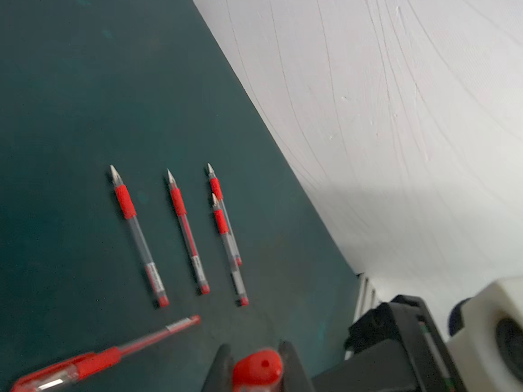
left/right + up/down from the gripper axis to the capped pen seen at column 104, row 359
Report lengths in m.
0.109 m left; 0.111 m down
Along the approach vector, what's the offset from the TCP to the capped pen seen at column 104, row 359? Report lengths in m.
0.082 m
